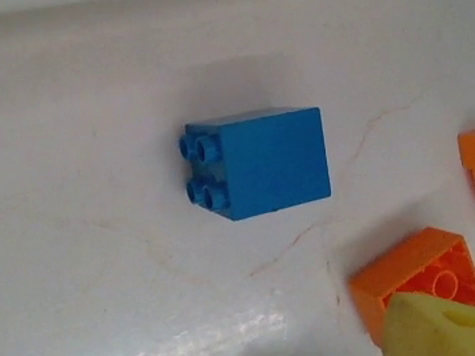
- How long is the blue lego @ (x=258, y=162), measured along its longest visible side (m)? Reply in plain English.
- Tip to tip, the blue lego @ (x=258, y=162) measures about 0.05 m.
